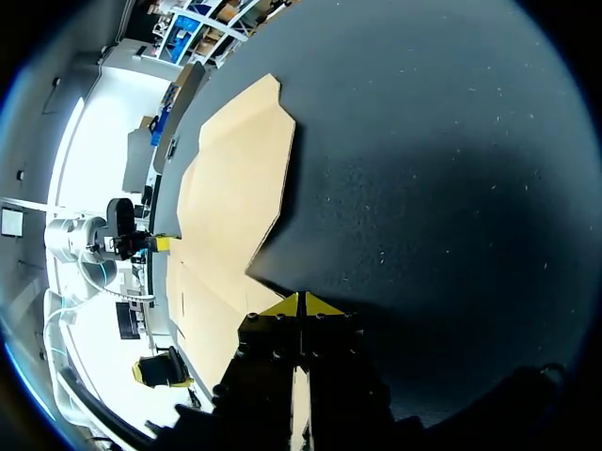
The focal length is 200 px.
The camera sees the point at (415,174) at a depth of 71mm.
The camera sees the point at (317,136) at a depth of 109mm.
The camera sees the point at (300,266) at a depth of 107mm.
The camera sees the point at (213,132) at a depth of 234mm.
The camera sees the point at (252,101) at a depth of 170mm.
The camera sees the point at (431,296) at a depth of 61mm.
